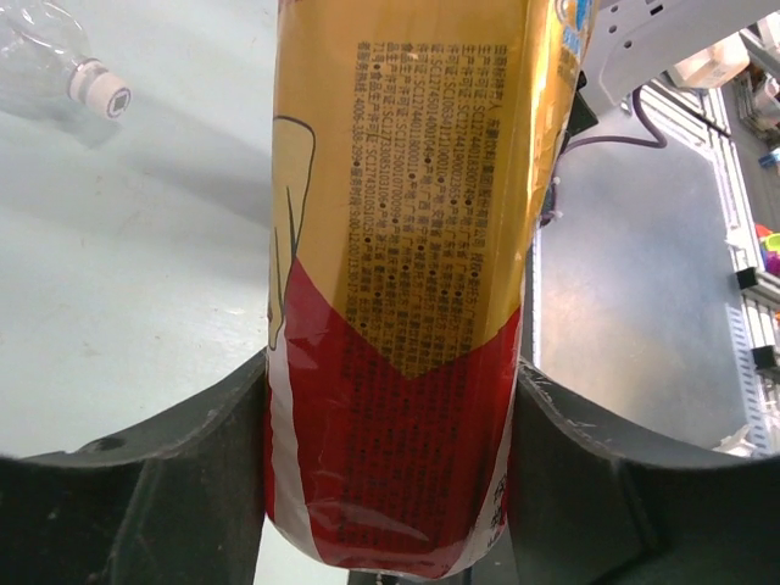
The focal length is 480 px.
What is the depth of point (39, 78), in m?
0.318
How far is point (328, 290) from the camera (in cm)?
9.4
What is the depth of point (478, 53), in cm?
8.3
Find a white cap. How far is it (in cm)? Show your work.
Location: (95, 88)
Endpoints: (89, 106), (111, 73)
Size in the image = √((111 − 89)² + (106 − 73)²) = 40 px
Physical size ≈ 2.6 cm
Distance from the camera = focal length × physical size / size in the image = 480 × 2.6 / 40 = 31.2 cm
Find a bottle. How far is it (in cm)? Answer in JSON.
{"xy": [46, 63], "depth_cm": 30.7}
